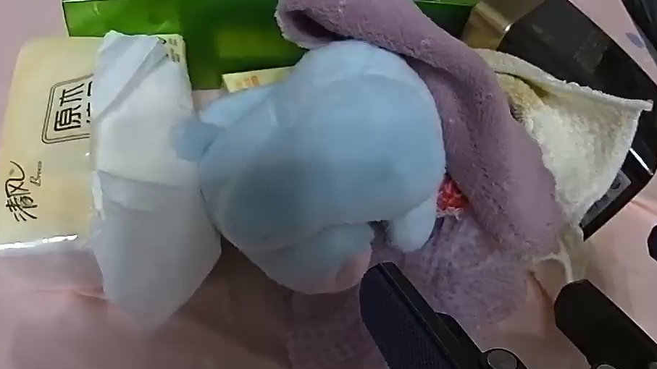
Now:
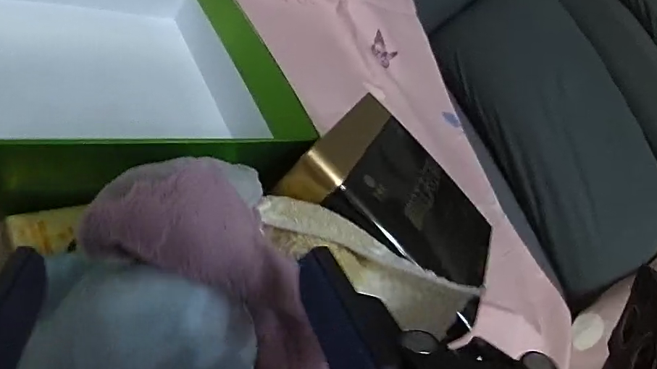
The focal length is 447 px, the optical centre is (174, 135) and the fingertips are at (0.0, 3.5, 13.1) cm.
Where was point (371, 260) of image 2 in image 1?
[547, 91]
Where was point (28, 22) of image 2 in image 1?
out of view
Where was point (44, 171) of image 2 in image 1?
[252, 44]
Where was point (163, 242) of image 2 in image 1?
[345, 4]
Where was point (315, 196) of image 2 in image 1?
[491, 45]
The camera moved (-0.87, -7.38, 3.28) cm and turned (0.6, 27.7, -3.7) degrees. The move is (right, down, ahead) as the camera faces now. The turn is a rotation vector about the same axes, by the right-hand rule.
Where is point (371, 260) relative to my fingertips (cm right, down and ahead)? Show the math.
Match in image 1: (547, 91)
Lens distortion: too large to triangulate
Depth by eye ≈ 20.0 cm
Right of the camera ≈ 9.7 cm
Down from the camera ≈ 6.2 cm
From the fingertips = (right, down, depth) - fingertips = (9.7, 6.2, 20.0) - (0.0, 3.5, 13.1) = (9.7, 2.7, 6.9) cm
Between the fingers? no
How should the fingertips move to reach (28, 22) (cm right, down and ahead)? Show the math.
Match in image 1: out of view, so can't triangulate
Depth by eye ≈ 32.9 cm
Right of the camera ≈ -11.4 cm
Down from the camera ≈ -8.8 cm
From the fingertips = (right, down, depth) - fingertips = (-11.4, -8.8, 32.9) - (0.0, 3.5, 13.1) = (-11.4, -12.3, 19.8) cm
Between the fingers? no
